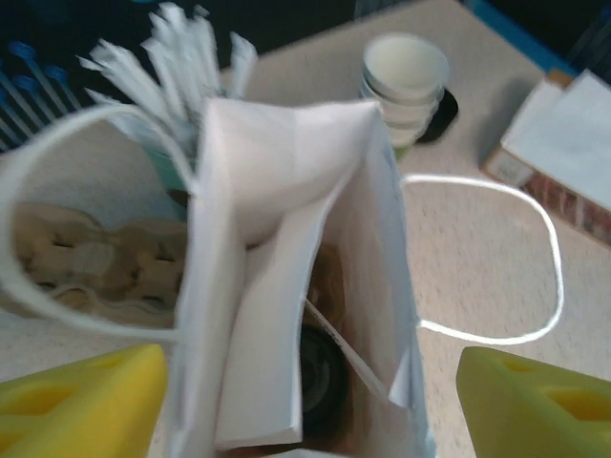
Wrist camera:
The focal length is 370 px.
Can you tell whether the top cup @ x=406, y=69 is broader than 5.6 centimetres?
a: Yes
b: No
a: Yes

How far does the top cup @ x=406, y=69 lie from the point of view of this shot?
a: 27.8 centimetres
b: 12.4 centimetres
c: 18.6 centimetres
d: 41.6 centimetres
d: 41.6 centimetres

